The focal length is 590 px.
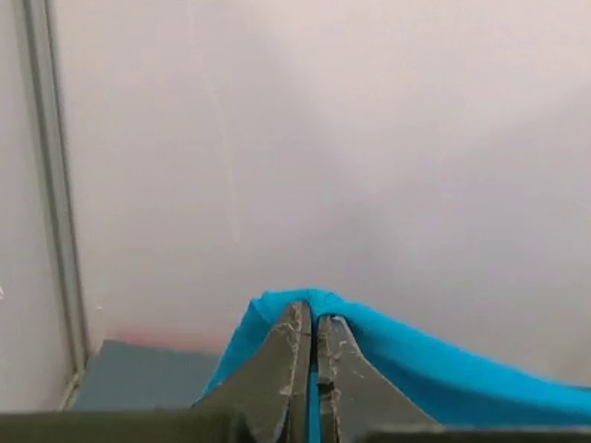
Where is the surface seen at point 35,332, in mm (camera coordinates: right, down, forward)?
(-334, 144, 756)

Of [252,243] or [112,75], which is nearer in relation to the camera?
[112,75]

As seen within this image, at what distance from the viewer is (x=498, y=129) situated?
0.731 metres

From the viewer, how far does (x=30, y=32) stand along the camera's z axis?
659 mm

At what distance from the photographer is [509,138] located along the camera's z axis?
73.7 cm

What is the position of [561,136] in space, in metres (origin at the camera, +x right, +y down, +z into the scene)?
(0.342, -0.108, 0.736)

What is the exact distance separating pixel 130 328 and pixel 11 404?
23.0 centimetres

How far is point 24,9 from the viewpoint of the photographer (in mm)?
645

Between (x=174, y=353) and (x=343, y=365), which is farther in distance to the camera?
(x=174, y=353)

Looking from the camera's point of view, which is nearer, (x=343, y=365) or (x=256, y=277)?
(x=343, y=365)

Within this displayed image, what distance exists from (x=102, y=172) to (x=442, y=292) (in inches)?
20.05

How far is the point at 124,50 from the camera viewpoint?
2.251 ft

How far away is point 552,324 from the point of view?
0.899m

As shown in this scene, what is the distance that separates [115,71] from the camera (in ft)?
2.291

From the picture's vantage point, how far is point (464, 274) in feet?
2.789

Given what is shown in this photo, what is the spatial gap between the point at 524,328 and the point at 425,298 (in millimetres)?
179

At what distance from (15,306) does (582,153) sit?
73.2 centimetres

